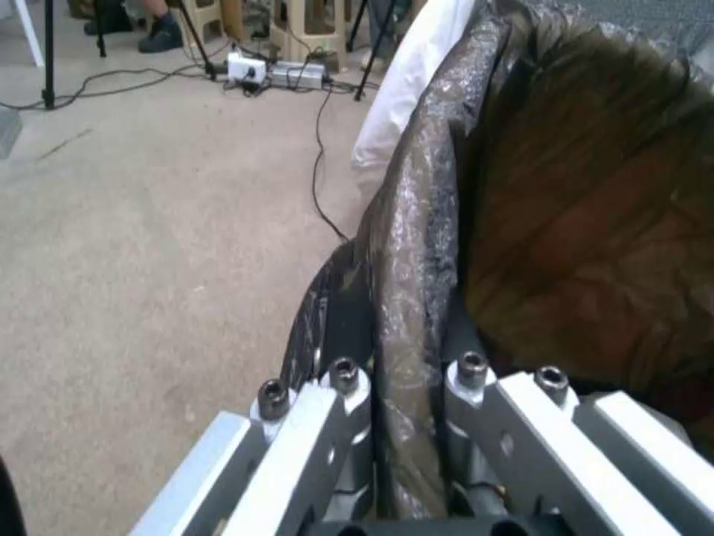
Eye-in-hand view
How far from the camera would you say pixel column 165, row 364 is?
0.655 m
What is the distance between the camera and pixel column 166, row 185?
1.048 m
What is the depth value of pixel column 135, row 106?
1.397 m
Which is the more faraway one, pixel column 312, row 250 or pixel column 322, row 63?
pixel column 322, row 63
